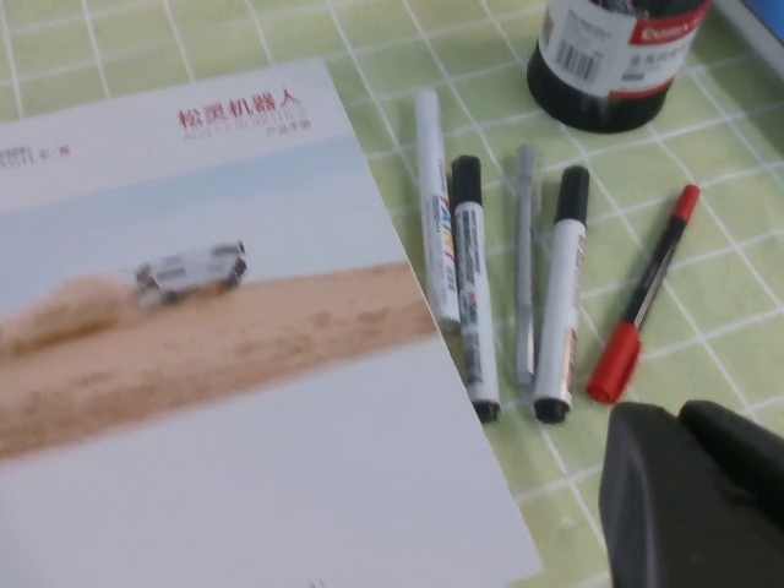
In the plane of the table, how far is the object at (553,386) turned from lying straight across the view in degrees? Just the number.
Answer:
78
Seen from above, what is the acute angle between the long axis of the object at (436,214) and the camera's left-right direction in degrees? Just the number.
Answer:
88
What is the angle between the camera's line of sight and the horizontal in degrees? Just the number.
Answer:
59
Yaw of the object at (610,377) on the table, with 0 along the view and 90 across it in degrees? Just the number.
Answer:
26
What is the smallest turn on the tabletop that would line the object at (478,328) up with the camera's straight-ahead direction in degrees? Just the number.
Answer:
4
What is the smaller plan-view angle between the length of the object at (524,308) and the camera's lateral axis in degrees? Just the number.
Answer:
85
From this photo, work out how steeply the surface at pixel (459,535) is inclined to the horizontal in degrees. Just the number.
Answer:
2
